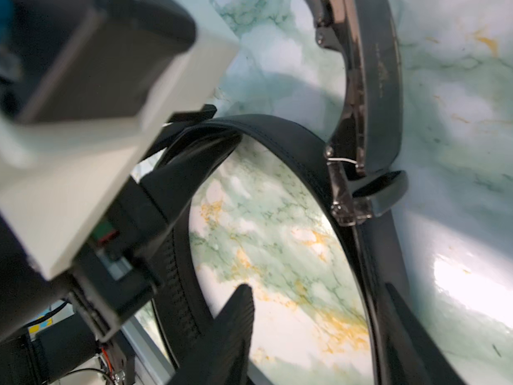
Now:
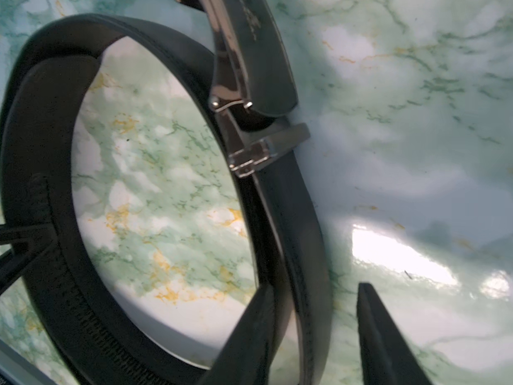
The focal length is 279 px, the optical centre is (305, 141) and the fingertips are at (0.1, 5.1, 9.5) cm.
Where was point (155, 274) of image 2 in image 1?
[236, 268]
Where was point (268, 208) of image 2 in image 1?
[362, 259]
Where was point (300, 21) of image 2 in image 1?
[412, 71]
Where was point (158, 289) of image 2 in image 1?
[236, 281]
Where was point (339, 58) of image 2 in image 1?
[451, 115]
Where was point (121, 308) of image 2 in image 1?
[199, 286]
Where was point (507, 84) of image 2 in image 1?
out of view
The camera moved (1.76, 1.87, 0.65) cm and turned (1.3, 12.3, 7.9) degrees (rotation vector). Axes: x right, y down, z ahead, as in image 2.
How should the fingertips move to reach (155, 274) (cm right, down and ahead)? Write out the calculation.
Same point in image 1: (236, 268)
Lens distortion: small
With the camera's turn undone = (236, 268) rotated by (-1.3, -12.3, -7.9) degrees = (188, 299)
Shift in x = 188 - 155 = 33 px
Pixels from centre = 188 - 305 = -117 px
Depth = (focal length * move right - pixels from centre * move ahead) / shift = (279 * 1.76 - (-117) * 0.65) / 33 = (491.04 - (-76.05)) / 33 = 567.09 / 33 = 17.2 cm
Right of the camera: about -9.3 cm
Down from the camera: about 7.7 cm
Offset = (right, down, depth) - fingertips = (-9.3, 7.7, 17.2) - (0.1, 5.1, 9.5) = (-9.4, 2.6, 7.7) cm
Between the fingers? no
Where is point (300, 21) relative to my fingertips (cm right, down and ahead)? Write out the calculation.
Same point in image 1: (412, 71)
Lens distortion: small
With the camera's turn undone = (412, 71) rotated by (-1.3, -12.3, -7.9) degrees = (338, 72)
Shift in y = 72 - 21 = 51 px
Pixels from centre = 72 - 141 = -69 px
Depth = (focal length * move down - pixels from centre * move ahead) / shift = (279 * 1.87 - (-69) * 0.65) / 51 = (521.73 - (-44.85)) / 51 = 566.58 / 51 = 11.1 cm
Right of the camera: about -0.2 cm
Down from the camera: about -4.5 cm
Offset = (right, down, depth) - fingertips = (-0.2, -4.5, 11.1) - (0.1, 5.1, 9.5) = (-0.3, -9.6, 1.6) cm
Between the fingers? no
